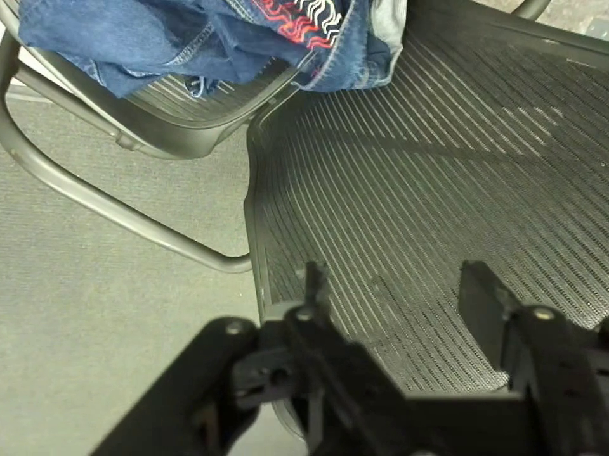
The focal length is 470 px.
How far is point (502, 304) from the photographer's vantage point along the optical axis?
0.433 feet

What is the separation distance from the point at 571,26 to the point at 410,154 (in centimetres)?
94.8

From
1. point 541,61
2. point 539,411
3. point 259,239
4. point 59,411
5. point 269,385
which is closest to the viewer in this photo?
point 539,411

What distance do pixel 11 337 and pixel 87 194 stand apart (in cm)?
136.7

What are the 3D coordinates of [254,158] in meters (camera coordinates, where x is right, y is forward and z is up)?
(-0.080, 0.745, 0.111)

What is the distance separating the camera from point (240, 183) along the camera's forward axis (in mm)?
1357

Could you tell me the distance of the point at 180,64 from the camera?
55.4 centimetres

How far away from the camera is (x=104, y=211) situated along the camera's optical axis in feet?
1.90

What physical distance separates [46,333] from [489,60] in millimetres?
1682

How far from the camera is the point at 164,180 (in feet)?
4.39

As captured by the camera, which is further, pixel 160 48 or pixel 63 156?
pixel 63 156

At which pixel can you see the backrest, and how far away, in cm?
(469, 209), 48.6 cm

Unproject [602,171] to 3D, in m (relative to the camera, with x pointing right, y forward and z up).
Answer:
(0.265, 0.412, 0.050)

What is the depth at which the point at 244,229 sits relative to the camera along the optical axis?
4.785 ft

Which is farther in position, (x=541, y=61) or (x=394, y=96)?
(x=394, y=96)

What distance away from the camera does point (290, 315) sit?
0.12 m

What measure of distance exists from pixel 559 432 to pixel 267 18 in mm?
472

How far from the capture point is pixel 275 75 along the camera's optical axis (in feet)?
2.35
